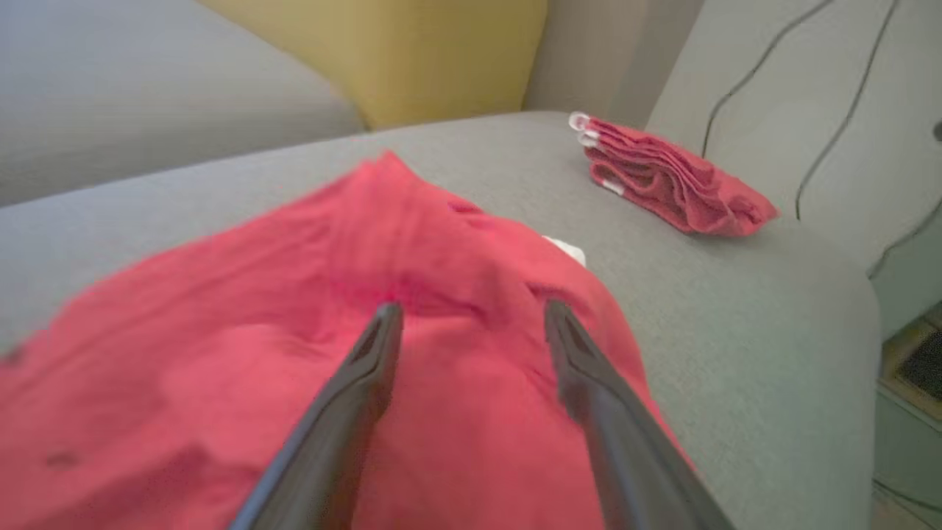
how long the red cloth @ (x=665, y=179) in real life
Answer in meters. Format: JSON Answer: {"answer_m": 0.164}
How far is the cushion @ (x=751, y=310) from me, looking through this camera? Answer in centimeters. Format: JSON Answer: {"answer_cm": 26.0}
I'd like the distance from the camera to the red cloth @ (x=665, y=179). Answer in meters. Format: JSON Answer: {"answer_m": 0.302}
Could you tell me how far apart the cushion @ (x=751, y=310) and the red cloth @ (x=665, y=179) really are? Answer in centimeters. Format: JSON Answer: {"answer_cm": 12.3}
